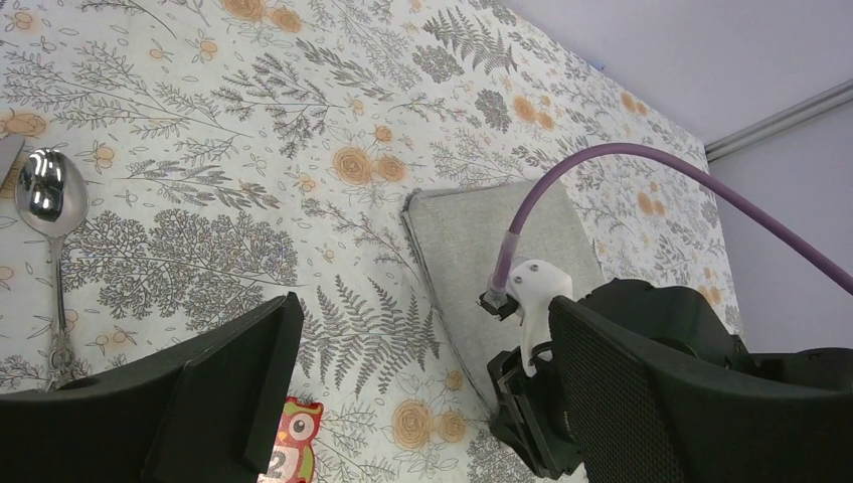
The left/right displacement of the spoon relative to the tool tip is 9.1 inches to the left.
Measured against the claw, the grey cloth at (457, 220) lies right.
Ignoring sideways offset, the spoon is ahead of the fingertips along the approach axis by 4.4 inches.
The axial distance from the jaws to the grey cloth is 9.1 inches.
